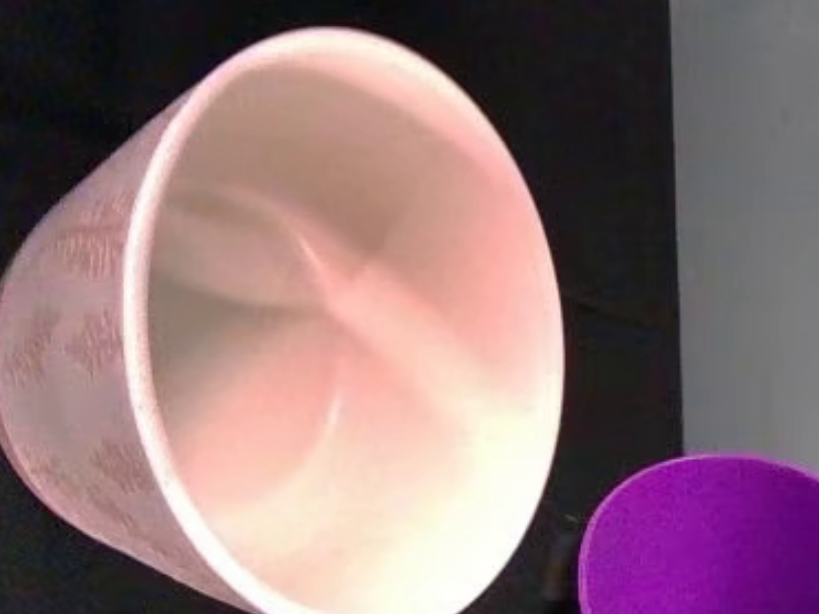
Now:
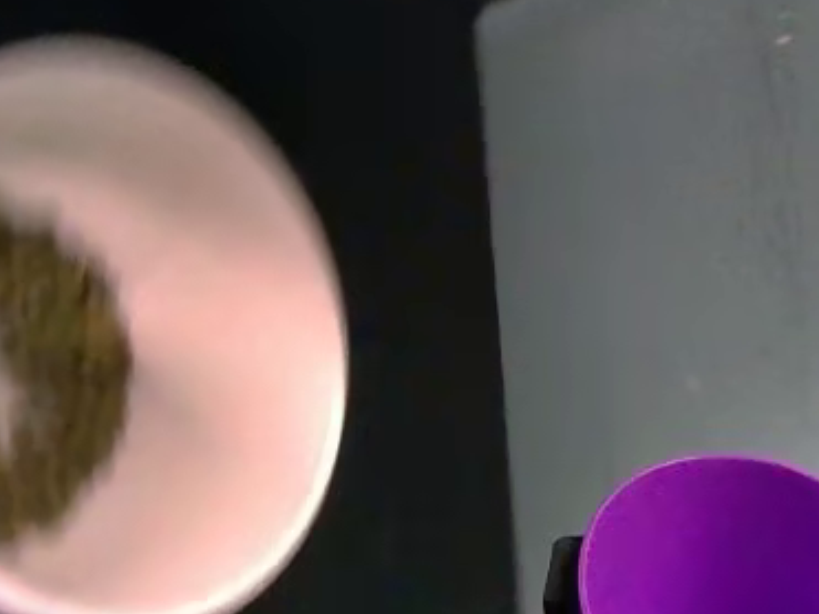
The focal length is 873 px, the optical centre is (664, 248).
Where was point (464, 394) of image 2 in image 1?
[646, 384]
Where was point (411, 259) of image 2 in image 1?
[602, 244]
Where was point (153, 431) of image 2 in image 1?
[371, 423]
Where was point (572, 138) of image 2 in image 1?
[749, 116]
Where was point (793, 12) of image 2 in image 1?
out of view
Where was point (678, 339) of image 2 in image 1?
out of view
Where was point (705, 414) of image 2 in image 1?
out of view
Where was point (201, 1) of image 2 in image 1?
out of view
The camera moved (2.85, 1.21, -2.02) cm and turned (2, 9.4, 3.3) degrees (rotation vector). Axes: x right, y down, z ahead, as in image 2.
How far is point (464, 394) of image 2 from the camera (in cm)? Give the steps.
In image 1: (646, 384)
Lens distortion: small
Without the rotation = (646, 384) rotated by (-2, -9.4, -3.3) degrees = (509, 423)
Parallax in x = 509 - 464 = 45 px
Pixels from centre = 509 - 664 = -155 px
Depth = (focal length × move right - pixels from centre × move ahead) / parallax = (873 × 2.85 - (-155) × (-2.02)) / 45 = (2488.05 - 313.1) / 45 = 2174.95 / 45 = 48.3 cm
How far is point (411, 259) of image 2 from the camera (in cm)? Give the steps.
In image 1: (602, 244)
Lens distortion: small
Without the rotation = (602, 244) rotated by (-2, -9.4, -3.3) degrees = (456, 283)
Parallax in x = 456 - 411 = 45 px
Pixels from centre = 456 - 664 = -208 px
Depth = (focal length × move right - pixels from centre × move ahead) / parallax = (873 × 2.85 - (-208) × (-2.02)) / 45 = (2488.05 - 420.16) / 45 = 2067.89 / 45 = 46.0 cm
